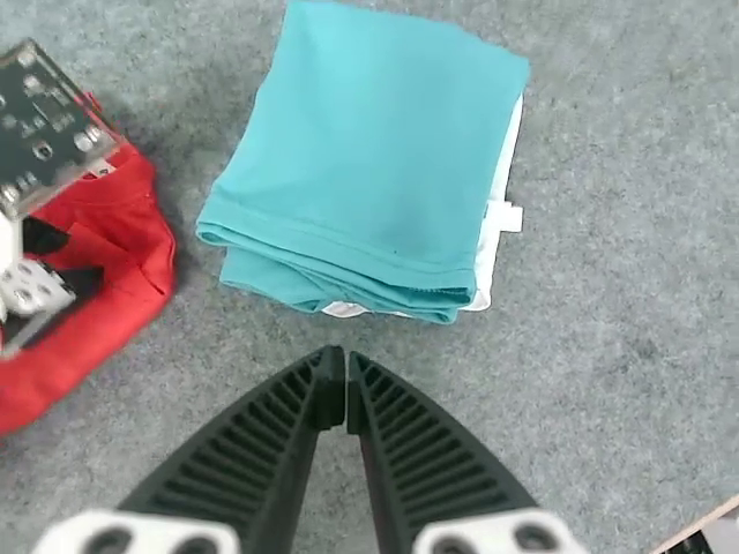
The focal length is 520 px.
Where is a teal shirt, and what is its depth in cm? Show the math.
Position in the image: (370, 162)
Edges: (248, 122), (522, 219)
Size in the image = sqrt((522 - 248)^2 + (219 - 122)^2) = 291 px
Real size ≈ 16.0 cm
Distance = focal length * real size / size in the image = 520 * 16.0 / 291 = 28.6 cm
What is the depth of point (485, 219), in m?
0.28
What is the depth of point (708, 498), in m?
0.32
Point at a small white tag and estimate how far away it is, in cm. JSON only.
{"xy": [504, 217], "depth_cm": 29.4}
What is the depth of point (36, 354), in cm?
25.3
